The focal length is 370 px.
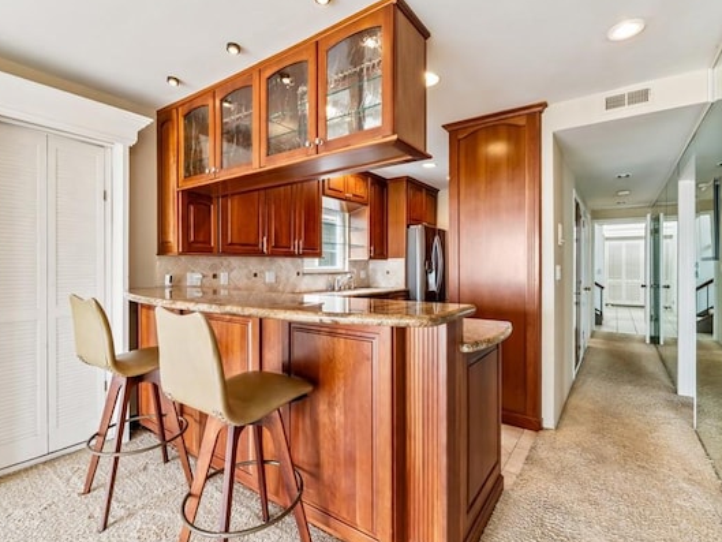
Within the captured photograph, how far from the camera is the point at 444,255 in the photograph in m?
5.11

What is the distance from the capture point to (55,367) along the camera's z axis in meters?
2.39

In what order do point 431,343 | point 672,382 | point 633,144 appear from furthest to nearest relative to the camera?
point 672,382
point 633,144
point 431,343

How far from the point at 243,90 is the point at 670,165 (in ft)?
13.1

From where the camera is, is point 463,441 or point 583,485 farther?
point 583,485

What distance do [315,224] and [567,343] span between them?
2651 mm

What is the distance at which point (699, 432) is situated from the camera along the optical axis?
2531 millimetres

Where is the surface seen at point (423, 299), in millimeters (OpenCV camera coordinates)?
(789, 358, 4589)

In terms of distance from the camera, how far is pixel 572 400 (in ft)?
10.8

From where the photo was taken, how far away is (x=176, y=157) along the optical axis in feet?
9.10

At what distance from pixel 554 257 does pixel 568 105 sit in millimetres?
1083

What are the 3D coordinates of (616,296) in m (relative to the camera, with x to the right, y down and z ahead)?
(7.07, 0.72, 10.02)

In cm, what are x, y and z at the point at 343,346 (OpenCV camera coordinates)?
(-7, 31, 152)

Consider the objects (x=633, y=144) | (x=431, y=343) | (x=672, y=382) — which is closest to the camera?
(x=431, y=343)

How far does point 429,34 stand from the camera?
186cm

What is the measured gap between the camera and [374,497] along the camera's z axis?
1.45 metres

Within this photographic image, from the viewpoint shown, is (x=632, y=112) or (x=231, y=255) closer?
(x=632, y=112)

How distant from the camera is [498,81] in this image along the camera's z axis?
2.33 meters

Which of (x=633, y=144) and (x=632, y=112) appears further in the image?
(x=633, y=144)

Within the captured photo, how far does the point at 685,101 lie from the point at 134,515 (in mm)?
3810

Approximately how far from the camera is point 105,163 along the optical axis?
2586 mm

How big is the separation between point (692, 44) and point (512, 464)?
2545 mm

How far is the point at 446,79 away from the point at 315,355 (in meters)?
1.88
